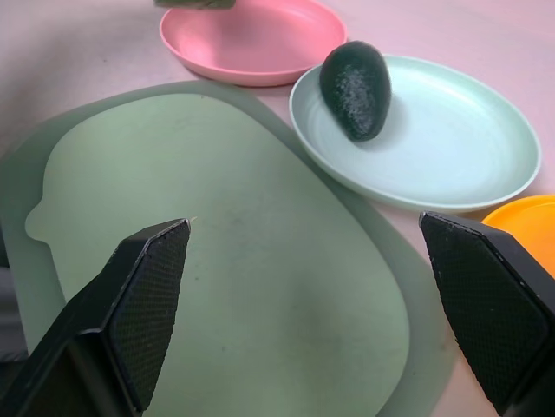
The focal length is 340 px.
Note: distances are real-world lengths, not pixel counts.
Going straight from the point at (74, 240) to the point at (340, 255) covers 162 mm.
The distance between the lens and the point at (133, 323) is 64 mm.
The point at (284, 33) has a depth from the camera of 386 mm.
The depth at the point at (74, 240) is 207 mm.
From the viewpoint of this photo, the point at (42, 109) is 289 mm away.
The depth at the point at (204, 169) is 250 mm.
